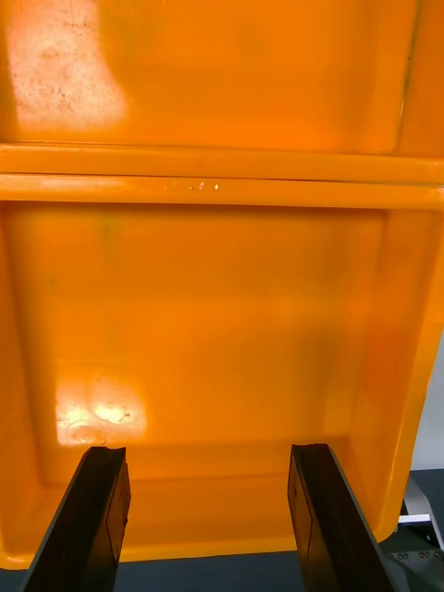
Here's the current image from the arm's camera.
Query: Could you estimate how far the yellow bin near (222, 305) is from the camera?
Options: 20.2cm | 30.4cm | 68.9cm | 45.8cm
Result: 30.4cm
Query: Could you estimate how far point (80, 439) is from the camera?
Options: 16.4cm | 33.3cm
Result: 33.3cm
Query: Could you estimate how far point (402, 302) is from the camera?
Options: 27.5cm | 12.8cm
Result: 27.5cm
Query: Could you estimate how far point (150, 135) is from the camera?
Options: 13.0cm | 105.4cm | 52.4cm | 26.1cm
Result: 26.1cm
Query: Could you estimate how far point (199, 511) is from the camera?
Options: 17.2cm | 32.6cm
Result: 32.6cm
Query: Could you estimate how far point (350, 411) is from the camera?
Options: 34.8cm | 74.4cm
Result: 34.8cm
